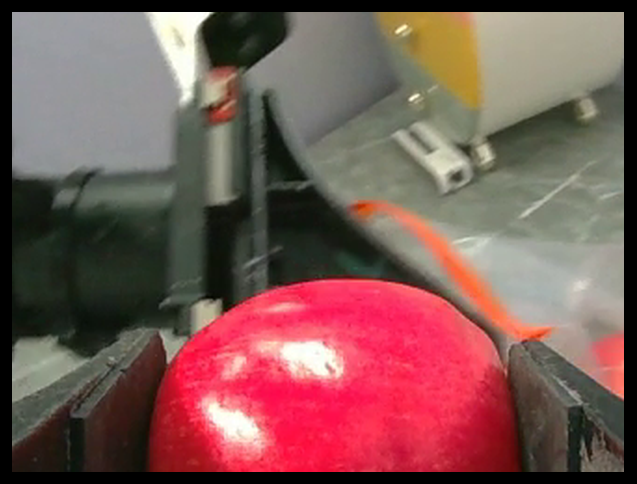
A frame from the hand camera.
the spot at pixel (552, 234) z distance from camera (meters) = 0.652
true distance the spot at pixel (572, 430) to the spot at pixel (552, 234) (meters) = 0.580
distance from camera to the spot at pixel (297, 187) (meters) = 0.243
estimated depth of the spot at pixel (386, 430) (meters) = 0.113
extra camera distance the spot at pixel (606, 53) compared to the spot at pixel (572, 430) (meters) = 0.573
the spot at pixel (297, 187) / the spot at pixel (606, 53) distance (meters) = 0.538
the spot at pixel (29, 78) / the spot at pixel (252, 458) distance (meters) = 0.641
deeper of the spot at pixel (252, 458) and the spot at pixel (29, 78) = spot at pixel (29, 78)
